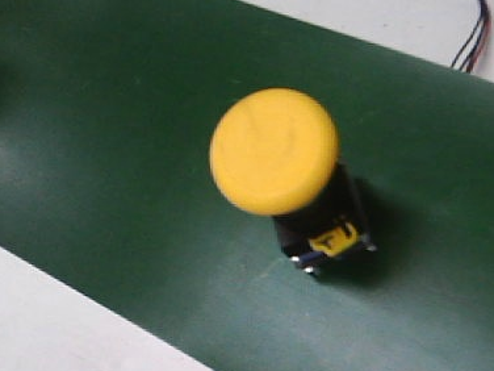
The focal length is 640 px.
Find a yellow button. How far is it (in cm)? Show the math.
Position in the image: (273, 142)
Opposite edges: (210, 151), (338, 151)
Size in pixels = 338 - 210 = 128 px
Actual size ≈ 3.5 cm
Distance from the camera = focal length · actual size / size in pixels = 640 · 3.5 / 128 = 17.5 cm
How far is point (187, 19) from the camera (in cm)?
28.2
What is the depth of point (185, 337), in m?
0.247
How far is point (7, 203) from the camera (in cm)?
28.1
